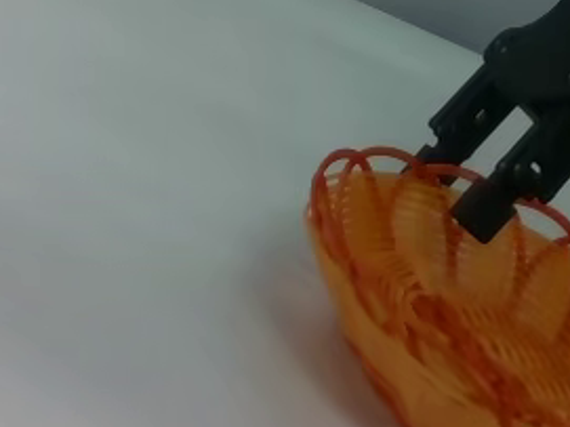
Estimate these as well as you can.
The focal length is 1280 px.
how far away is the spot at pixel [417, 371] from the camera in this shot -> 0.371 meters
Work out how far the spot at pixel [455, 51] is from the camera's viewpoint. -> 0.843 meters
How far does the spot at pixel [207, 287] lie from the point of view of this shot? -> 0.455 meters
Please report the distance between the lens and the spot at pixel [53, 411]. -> 0.365 meters
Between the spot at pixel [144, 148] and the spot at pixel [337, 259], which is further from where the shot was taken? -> the spot at pixel [144, 148]
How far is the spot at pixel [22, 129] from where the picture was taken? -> 0.519 meters
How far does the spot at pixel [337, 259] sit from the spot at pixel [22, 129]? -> 0.172 meters
